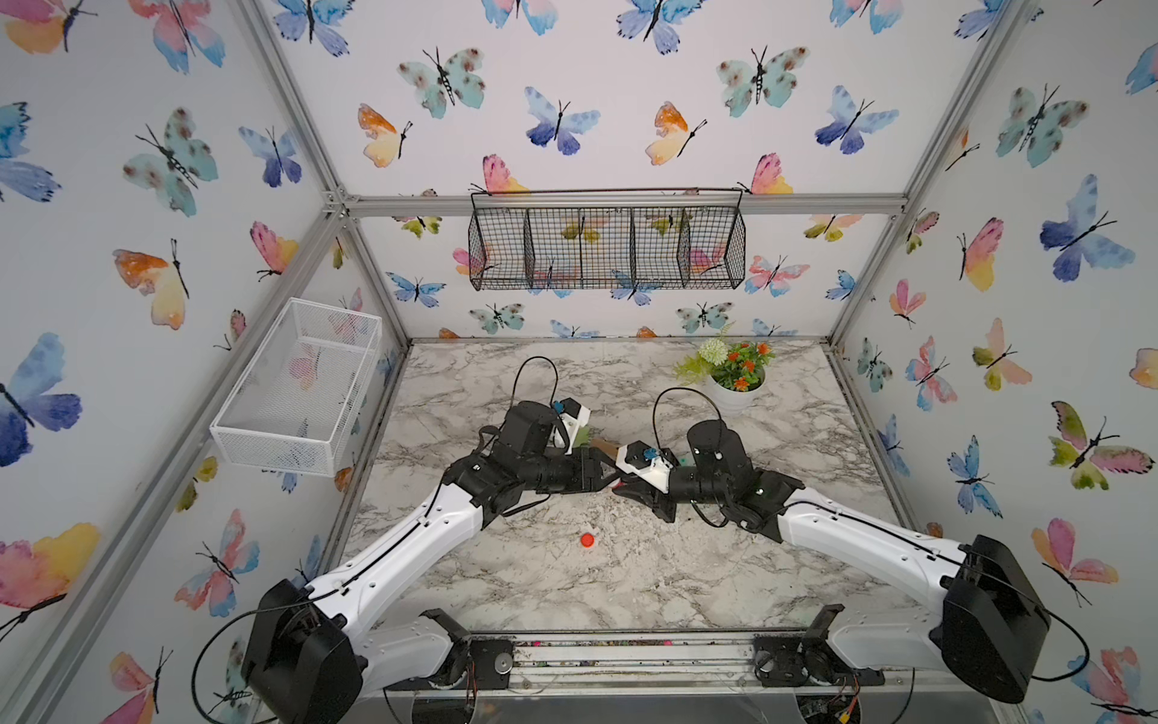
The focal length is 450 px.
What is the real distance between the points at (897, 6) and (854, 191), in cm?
30.9
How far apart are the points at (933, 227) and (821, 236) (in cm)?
20.9
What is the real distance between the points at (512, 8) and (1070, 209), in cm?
87.9
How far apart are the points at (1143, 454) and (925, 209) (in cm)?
59.0
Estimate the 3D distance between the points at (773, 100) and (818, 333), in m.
0.650
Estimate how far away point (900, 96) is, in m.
0.820
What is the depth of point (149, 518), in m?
0.511
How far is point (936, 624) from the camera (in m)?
0.498
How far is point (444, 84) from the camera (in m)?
0.804
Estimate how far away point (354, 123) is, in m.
0.844
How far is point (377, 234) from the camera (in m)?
1.028
